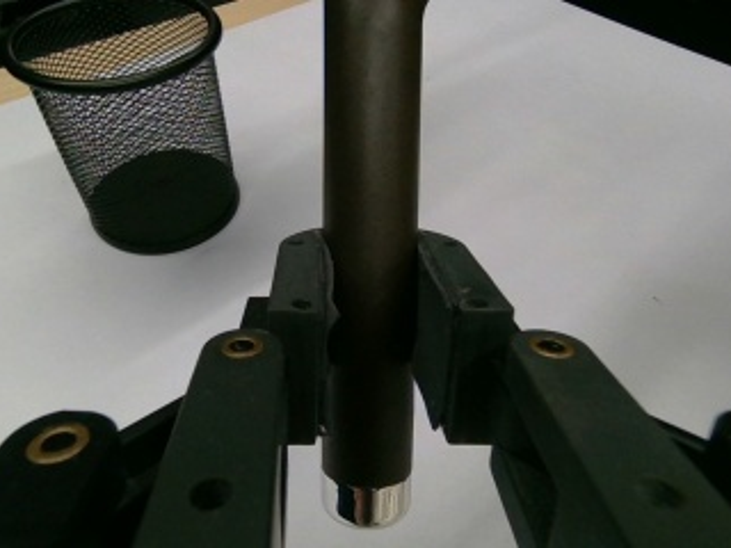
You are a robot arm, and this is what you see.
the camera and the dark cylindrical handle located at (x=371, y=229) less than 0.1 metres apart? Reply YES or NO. YES
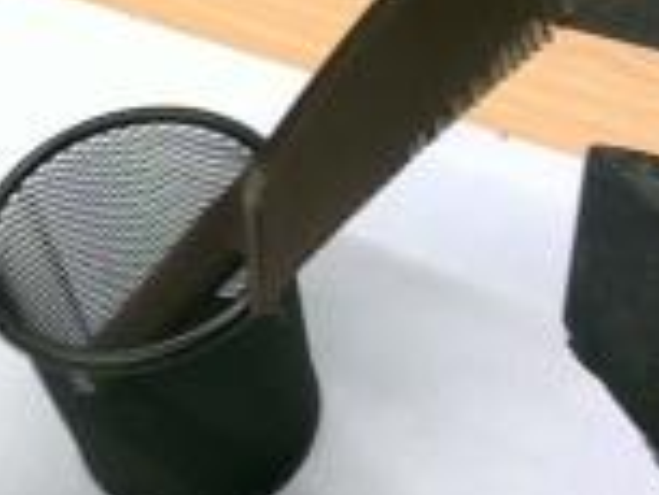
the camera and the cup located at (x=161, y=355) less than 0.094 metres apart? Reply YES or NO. NO
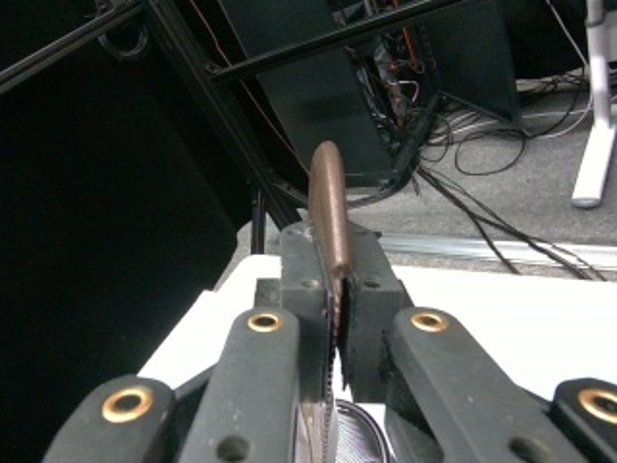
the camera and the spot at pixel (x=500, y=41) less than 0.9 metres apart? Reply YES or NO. NO
